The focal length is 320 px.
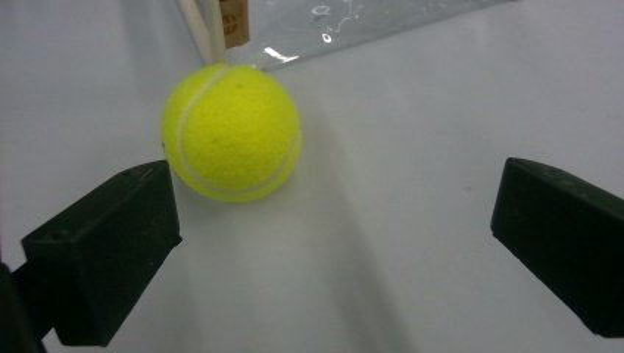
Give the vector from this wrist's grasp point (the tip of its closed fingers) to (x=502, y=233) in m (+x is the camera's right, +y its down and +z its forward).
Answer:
(0.043, 0.009, -0.026)

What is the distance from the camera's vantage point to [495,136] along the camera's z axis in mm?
201

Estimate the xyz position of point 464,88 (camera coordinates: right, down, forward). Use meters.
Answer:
(0.104, -0.059, 0.216)

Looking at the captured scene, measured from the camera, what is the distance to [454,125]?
204 mm

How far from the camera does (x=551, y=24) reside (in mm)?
241

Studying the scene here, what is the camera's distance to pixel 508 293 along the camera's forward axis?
0.161 metres

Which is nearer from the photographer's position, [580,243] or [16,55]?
[580,243]

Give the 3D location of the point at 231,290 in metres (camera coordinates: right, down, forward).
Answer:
(-0.040, 0.058, 0.162)

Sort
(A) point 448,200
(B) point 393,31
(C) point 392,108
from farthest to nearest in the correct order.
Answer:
(B) point 393,31
(C) point 392,108
(A) point 448,200

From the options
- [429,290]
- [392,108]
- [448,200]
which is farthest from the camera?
[392,108]

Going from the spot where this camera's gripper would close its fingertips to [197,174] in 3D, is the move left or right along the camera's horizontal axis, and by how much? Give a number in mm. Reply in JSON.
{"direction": "left", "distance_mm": 58}

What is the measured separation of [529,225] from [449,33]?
206mm

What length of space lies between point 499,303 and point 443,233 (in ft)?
0.139

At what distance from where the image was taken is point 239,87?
0.445 ft

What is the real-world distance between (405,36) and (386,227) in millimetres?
148

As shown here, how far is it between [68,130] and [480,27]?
0.974 ft

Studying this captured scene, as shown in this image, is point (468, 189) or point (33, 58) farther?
point (33, 58)

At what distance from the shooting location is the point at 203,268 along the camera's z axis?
16.6cm

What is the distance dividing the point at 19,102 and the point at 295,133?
0.195m

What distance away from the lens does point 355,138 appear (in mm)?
200

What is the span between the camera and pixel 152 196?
76 millimetres

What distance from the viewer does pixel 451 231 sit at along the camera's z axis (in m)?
0.175

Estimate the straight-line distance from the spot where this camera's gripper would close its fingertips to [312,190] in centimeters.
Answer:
7.3

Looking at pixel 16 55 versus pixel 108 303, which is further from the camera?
pixel 16 55

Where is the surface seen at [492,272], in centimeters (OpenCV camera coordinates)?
(9.4, 5.0, 16.6)

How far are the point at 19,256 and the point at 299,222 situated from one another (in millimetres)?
149

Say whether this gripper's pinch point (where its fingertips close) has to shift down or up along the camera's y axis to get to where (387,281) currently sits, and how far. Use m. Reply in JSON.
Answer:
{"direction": "down", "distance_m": 0.048}
